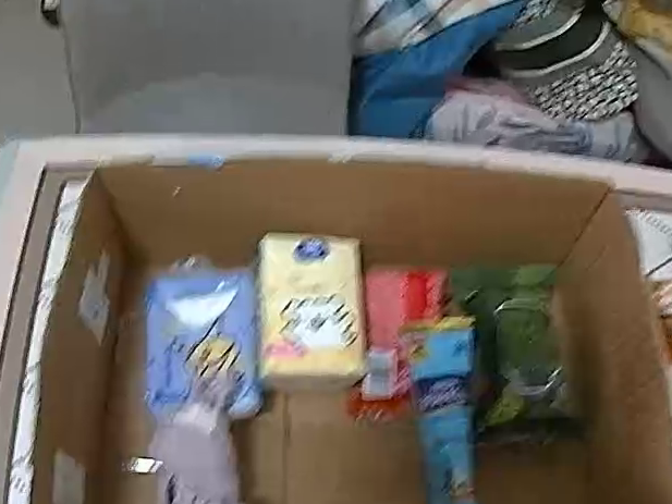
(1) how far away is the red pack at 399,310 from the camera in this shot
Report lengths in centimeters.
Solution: about 42 centimeters
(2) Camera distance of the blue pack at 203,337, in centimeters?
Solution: about 41 centimeters
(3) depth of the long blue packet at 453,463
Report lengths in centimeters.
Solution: about 37 centimeters
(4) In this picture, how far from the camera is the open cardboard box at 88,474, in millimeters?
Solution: about 376 millimeters
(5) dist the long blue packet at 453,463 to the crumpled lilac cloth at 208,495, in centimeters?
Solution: about 14 centimeters
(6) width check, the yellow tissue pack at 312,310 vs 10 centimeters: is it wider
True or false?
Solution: false
